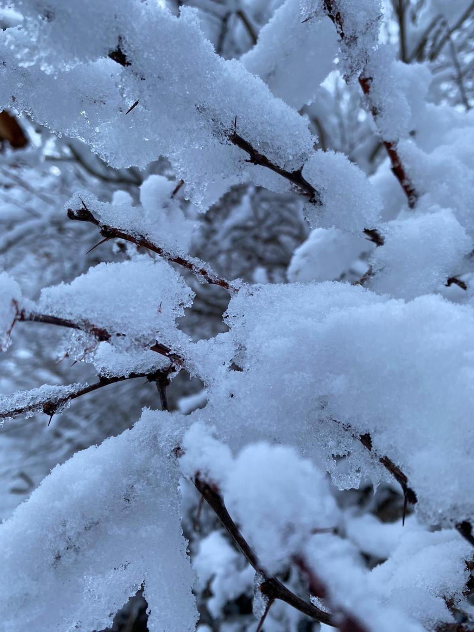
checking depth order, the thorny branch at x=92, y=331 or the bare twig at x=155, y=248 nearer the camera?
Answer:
The thorny branch
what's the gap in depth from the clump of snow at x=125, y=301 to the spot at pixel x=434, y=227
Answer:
Roughly 3.1 inches
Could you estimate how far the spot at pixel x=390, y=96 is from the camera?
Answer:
Roughly 13.9 inches
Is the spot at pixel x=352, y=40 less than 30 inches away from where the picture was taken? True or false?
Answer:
True
